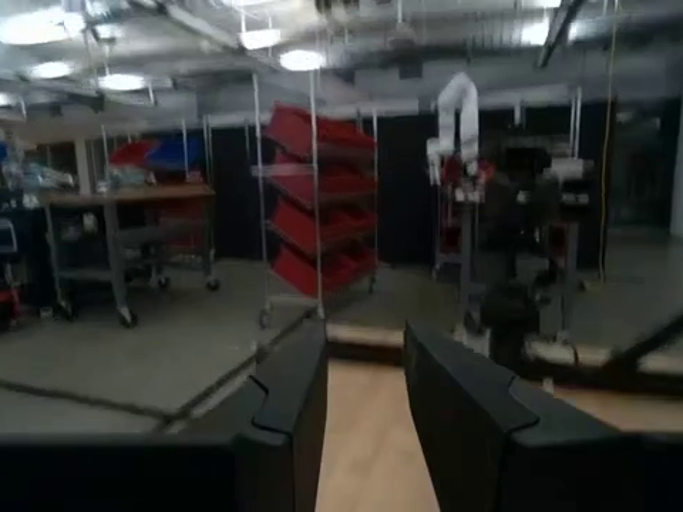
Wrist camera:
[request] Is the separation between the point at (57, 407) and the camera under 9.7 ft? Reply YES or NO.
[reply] YES.
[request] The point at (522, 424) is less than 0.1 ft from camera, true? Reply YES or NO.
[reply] NO.
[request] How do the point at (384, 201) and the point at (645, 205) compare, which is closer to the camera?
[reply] point at (384, 201)
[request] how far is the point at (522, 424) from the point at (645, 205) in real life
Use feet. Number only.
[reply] 20.2
